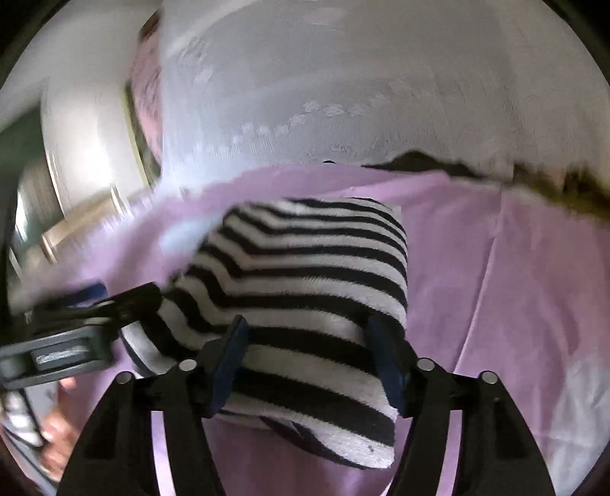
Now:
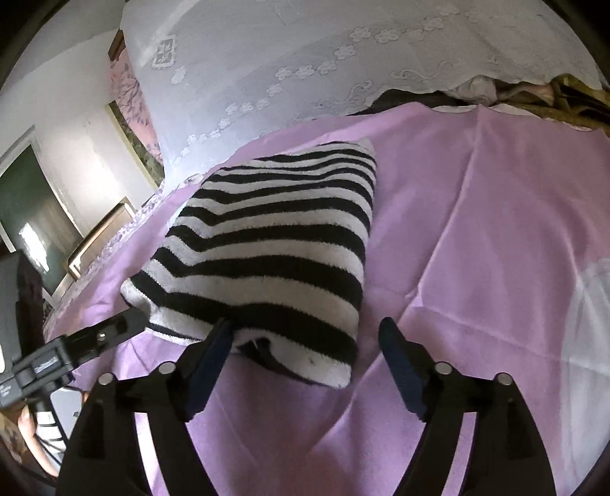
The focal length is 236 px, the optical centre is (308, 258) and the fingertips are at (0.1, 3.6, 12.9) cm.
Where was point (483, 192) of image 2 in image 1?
[502, 284]
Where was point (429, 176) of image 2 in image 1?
[455, 258]
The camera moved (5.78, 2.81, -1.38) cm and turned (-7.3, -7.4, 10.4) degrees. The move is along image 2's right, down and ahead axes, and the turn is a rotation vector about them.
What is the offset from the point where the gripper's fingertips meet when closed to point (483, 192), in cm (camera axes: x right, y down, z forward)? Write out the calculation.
Same point in image 1: (502, 284)
Lens distortion: too large to triangulate
Estimated depth ≈ 15.2 cm
Right of the camera ≈ 14.9 cm
Down from the camera ≈ -5.6 cm
Offset = (right, down, depth) − fingertips = (14.9, -5.6, 15.2) − (0.1, 3.6, 12.9) = (14.8, -9.2, 2.3) cm
Between the fingers? no
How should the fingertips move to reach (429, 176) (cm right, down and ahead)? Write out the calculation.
Same point in image 1: (455, 258)
Lens distortion: too large to triangulate
Estimated depth ≈ 20.2 cm
Right of the camera ≈ 12.1 cm
Down from the camera ≈ -8.2 cm
Offset = (right, down, depth) − fingertips = (12.1, -8.2, 20.2) − (0.1, 3.6, 12.9) = (12.0, -11.8, 7.3) cm
Between the fingers? no
